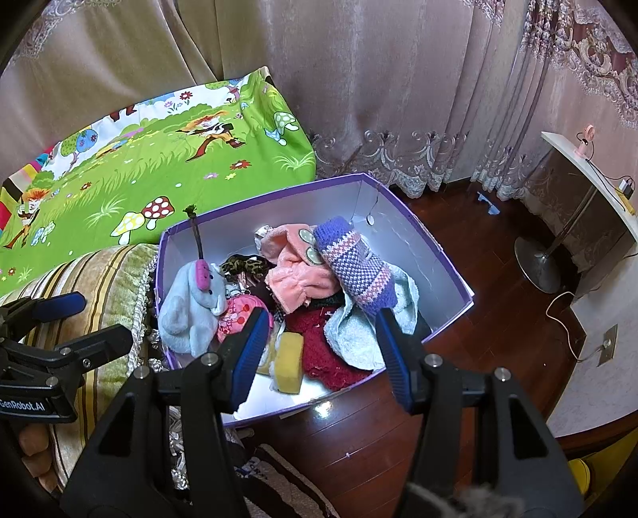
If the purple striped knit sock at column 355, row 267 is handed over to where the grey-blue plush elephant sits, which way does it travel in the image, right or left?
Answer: left
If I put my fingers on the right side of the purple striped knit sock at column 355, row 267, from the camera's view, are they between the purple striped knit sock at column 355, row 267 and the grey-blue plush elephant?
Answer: no
